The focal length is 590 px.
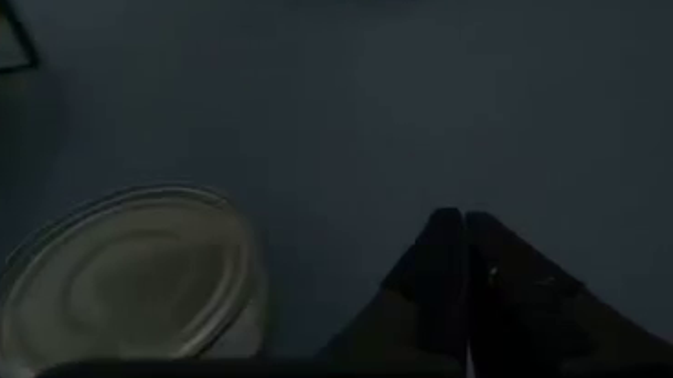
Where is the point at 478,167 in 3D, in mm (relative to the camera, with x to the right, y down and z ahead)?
(64, -10, 262)

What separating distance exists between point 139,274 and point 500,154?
0.157m

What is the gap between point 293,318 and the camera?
8.59 inches

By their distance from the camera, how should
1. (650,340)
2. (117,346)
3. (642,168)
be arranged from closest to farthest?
1. (650,340)
2. (117,346)
3. (642,168)

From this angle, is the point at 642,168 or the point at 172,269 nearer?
the point at 172,269

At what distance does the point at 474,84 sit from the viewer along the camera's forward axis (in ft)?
1.012

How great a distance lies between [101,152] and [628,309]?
0.809ft

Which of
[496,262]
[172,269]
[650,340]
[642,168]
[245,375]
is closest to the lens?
[245,375]

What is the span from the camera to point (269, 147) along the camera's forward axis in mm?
292

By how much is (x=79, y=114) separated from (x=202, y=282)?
0.177 meters

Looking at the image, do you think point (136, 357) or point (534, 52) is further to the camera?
point (534, 52)

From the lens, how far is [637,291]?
0.204 meters

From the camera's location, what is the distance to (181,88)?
33.8 centimetres

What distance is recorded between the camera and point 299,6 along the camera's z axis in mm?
398

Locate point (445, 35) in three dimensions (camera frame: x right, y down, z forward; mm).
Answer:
(66, -93, 349)

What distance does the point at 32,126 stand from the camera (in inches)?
12.91

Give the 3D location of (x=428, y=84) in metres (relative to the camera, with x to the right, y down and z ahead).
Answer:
(0.050, -0.056, 0.314)

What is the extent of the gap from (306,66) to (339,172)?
0.095 meters

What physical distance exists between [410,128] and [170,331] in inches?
5.94

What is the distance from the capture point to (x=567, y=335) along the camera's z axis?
0.062 meters

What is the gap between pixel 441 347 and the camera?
0.061 meters

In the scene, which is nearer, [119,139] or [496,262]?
[496,262]

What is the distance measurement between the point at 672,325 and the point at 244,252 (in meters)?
0.147
